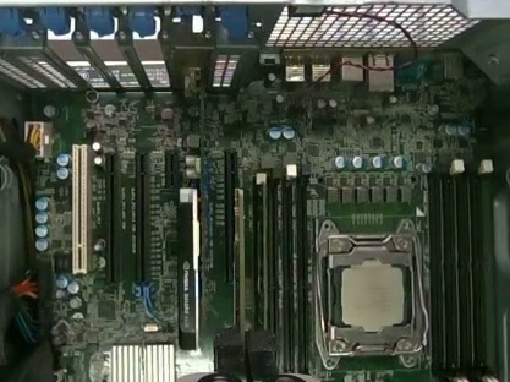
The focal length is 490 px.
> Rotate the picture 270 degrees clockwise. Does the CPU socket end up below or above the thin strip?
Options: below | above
above
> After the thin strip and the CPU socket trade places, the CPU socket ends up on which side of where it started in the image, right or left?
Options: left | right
left
